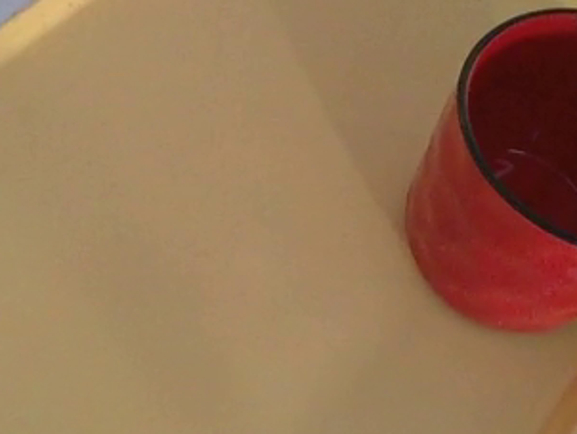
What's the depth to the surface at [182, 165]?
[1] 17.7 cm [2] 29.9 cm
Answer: 2
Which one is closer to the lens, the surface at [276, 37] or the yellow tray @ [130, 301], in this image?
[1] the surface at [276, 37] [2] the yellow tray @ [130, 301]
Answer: 2
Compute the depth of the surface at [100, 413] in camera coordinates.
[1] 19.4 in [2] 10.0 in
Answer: 2
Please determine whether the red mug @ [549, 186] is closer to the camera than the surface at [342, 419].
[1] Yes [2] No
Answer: 2
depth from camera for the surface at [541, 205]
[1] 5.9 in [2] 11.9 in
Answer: 2
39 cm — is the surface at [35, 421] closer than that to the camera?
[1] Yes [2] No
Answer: 1
